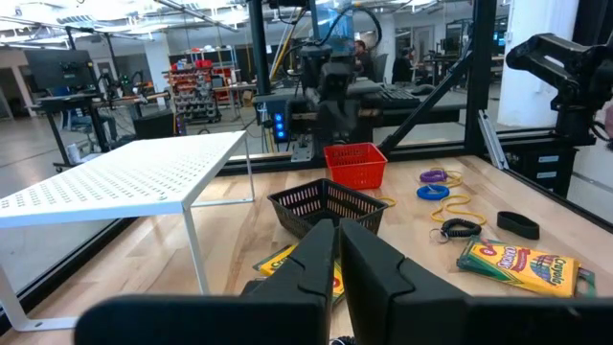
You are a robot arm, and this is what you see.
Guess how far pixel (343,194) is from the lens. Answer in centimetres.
~49.7 cm
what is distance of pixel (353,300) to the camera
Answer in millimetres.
~87 mm
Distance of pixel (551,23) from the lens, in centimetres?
~316.8 cm
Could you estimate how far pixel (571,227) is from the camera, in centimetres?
~41.6 cm
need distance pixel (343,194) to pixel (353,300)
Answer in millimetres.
~412 mm
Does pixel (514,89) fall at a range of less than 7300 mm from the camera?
Yep
